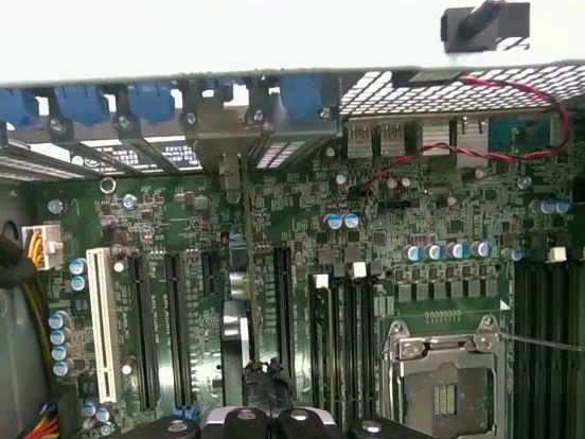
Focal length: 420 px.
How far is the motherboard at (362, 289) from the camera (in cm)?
24.8
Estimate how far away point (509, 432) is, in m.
0.26
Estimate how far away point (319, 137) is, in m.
0.13
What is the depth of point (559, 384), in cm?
25.4
